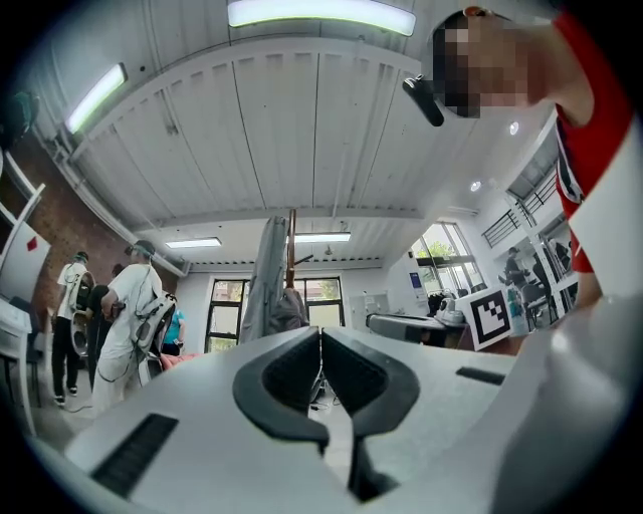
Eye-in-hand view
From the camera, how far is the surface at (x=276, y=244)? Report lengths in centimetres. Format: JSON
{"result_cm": 60.2}
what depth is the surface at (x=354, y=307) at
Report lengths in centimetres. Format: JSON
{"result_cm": 347.2}
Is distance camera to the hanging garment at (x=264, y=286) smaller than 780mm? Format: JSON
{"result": true}
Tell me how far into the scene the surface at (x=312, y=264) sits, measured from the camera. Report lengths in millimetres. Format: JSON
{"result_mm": 3883}
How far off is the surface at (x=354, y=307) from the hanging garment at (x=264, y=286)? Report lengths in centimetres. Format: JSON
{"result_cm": 333.1}
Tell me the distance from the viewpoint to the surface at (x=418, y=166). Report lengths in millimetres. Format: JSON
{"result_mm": 1685}
